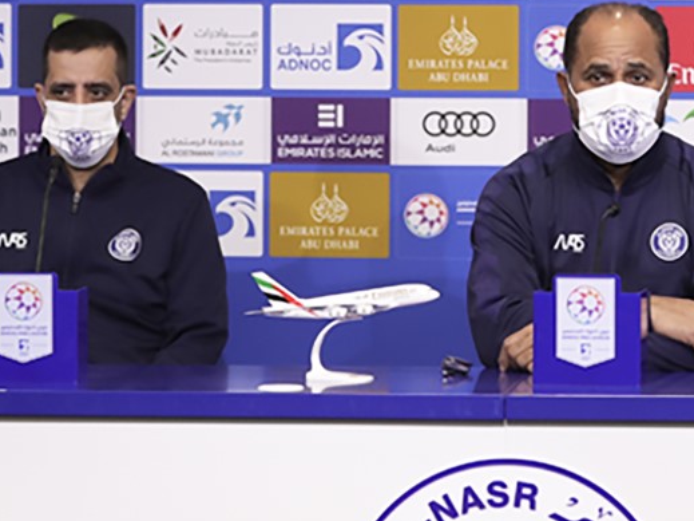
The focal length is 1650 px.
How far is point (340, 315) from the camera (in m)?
2.609
